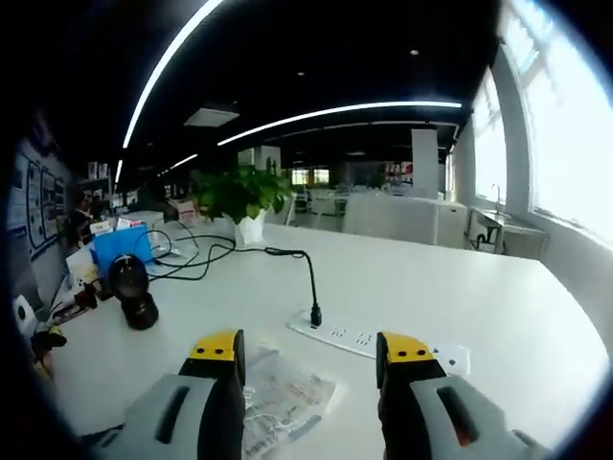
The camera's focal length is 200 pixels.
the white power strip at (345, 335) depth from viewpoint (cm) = 28.9
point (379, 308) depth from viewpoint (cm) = 35.6
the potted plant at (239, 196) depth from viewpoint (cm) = 64.9
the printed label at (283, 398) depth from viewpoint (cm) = 17.7
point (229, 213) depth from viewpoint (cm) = 67.6
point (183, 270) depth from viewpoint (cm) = 50.8
